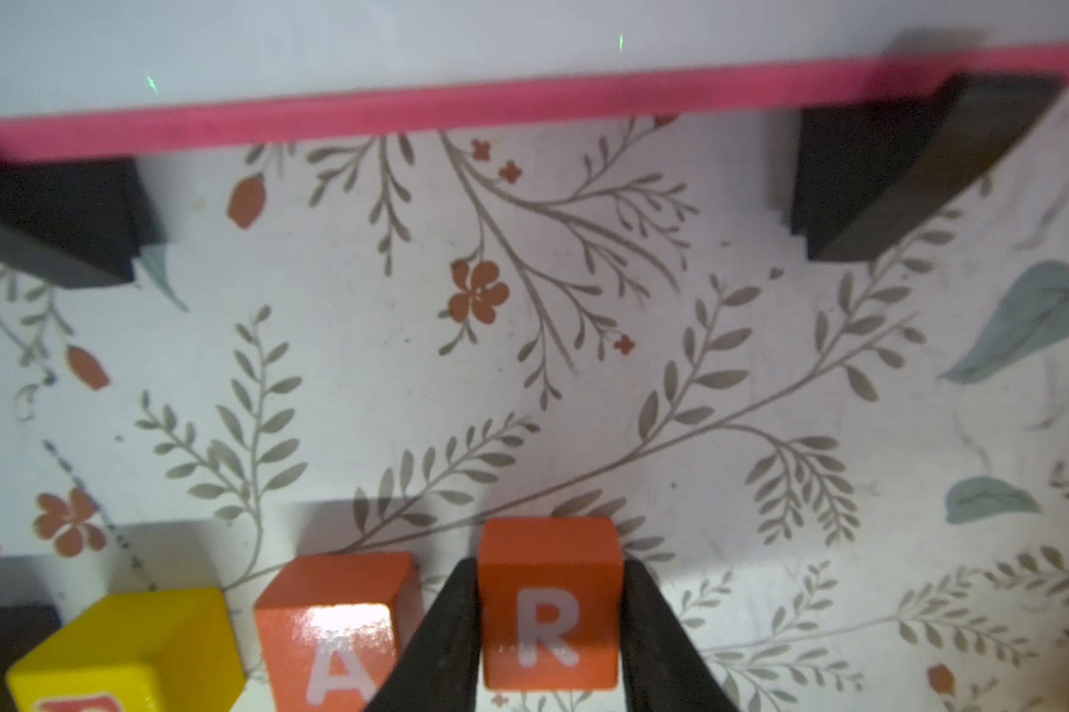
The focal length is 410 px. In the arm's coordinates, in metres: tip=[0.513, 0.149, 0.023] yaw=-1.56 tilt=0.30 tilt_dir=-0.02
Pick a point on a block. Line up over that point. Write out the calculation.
Block: pixel (549, 562)
Spot straight below the gripper: (552, 588)
Offset right in the picture ~ -0.001 m
Offset up in the picture ~ 0.014 m
Picture right, in the arm's axes = (cos(yaw), sin(yaw)) = (cos(-1.56), sin(-1.56)) = (0.011, -1.000)
Picture up, in the arm's axes = (-sin(yaw), cos(yaw)) = (1.000, 0.011)
Move = offset right * picture right + offset up * picture up = -0.001 * (0.011, -1.000) + 0.014 * (1.000, 0.011) = (0.014, 0.001) m
Target = tip + move = (0.513, 0.149) + (0.014, 0.001) = (0.527, 0.150) m
Length of the move = sqrt(0.014**2 + 0.001**2) = 0.014 m
Lined up before the move (within 0.02 m)? 0.014 < 0.02, so yes
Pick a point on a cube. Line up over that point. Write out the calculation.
Cube: pixel (339, 607)
Spot straight below the gripper: (552, 588)
Offset right in the picture ~ -0.044 m
Offset up in the picture ~ 0.004 m
Picture right, in the arm's axes = (cos(yaw), sin(yaw)) = (cos(-1.56), sin(-1.56)) = (0.011, -1.000)
Picture up, in the arm's axes = (-sin(yaw), cos(yaw)) = (1.000, 0.011)
Move = offset right * picture right + offset up * picture up = -0.044 * (0.011, -1.000) + 0.004 * (1.000, 0.011) = (0.004, 0.044) m
Target = tip + move = (0.513, 0.149) + (0.004, 0.044) = (0.517, 0.193) m
Length of the move = sqrt(0.004**2 + 0.044**2) = 0.044 m
Lined up before the move (within 0.02 m)? 0.044 >= 0.02, so no
